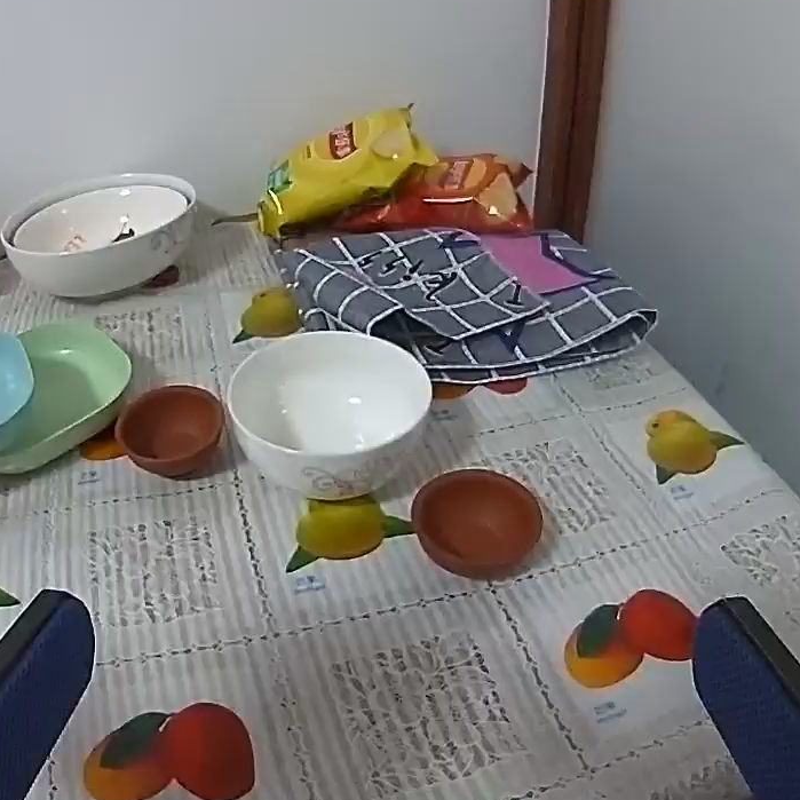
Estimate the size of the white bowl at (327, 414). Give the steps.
Real size: about 12.1 cm
Edge pixels: (228, 414), (428, 414)
Size in pixels = 428 - 228 = 200 px
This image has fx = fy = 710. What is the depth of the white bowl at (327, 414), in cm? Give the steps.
Distance = focal length * real size / size in pixels = 710 * 12.1 / 200 = 43.0 cm
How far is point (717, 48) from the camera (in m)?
0.570
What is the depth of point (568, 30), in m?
0.732
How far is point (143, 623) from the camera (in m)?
0.349
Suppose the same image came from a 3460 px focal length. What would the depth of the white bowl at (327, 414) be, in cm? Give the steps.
Distance = focal length * real size / size in pixels = 3460 * 12.1 / 200 = 209.3 cm
